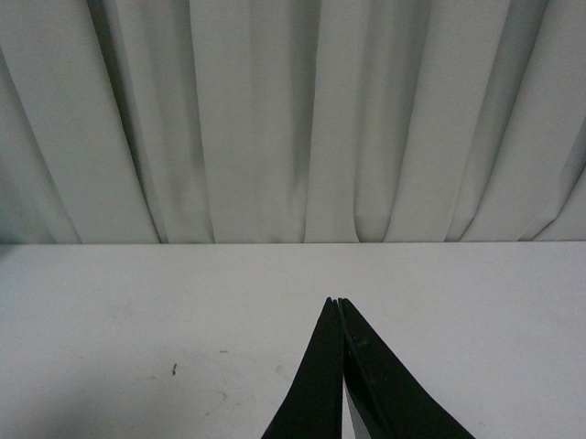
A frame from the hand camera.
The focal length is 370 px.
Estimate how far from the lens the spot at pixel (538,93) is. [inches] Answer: ~16.9 in
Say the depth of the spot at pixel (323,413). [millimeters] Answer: ~62 mm
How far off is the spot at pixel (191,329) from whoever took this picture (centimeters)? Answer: ~44.0 cm
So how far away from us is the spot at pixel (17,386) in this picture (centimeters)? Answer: ~37.3 cm
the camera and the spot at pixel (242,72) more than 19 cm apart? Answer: yes
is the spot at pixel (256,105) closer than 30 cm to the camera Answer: no
